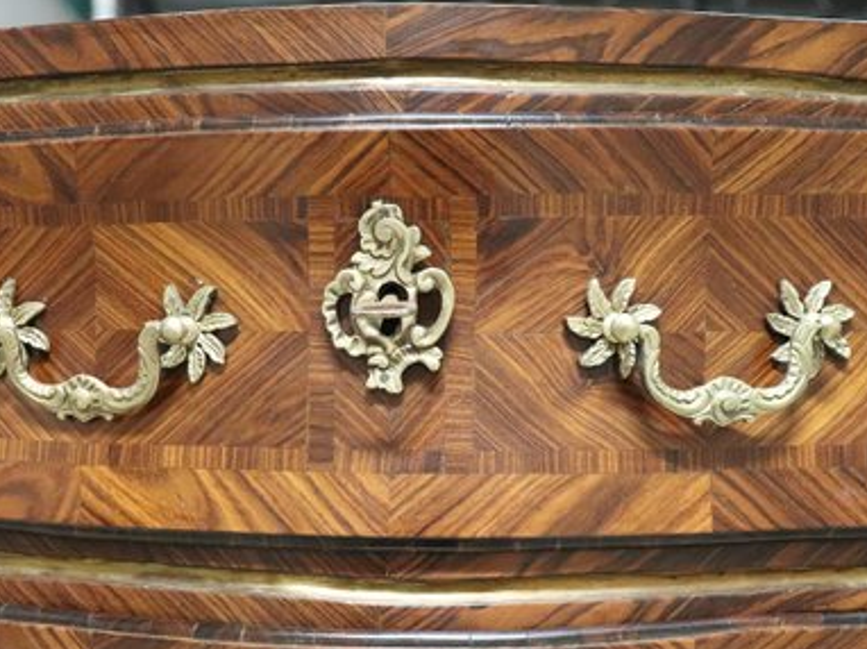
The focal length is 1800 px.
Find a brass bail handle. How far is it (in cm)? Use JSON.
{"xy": [87, 389], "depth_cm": 88.8}
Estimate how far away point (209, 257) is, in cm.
88.7
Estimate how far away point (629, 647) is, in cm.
89.0
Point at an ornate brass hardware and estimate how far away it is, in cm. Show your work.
Location: (720, 391)
Edges: (566, 325), (847, 357)
Apparent size = √((847 − 566)² + (357 − 325)²) = 283 px
Actual size ≈ 13.7 cm
Depth = focal length × actual size / apparent size = 1800 × 13.7 / 283 = 87.1 cm
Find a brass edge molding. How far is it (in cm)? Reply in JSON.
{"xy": [393, 78], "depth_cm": 87.5}
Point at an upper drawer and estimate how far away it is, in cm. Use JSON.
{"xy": [493, 343], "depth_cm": 87.7}
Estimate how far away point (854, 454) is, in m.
0.898
